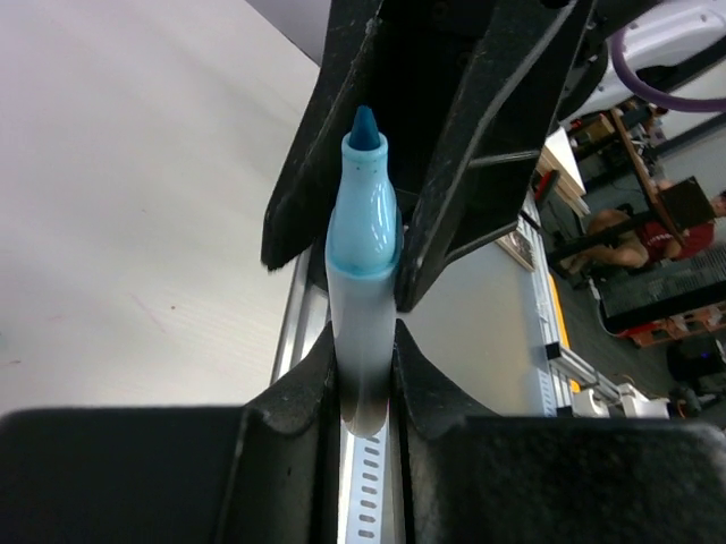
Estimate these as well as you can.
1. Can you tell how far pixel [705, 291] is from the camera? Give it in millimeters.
approx. 3749 millimeters
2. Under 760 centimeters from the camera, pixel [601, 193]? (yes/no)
yes
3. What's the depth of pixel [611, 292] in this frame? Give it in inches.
approx. 165.7 inches
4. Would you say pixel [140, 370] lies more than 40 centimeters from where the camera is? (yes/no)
no
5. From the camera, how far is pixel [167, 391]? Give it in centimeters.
approx. 30.0 centimeters
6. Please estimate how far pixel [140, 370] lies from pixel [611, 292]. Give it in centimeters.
approx. 462.9 centimeters
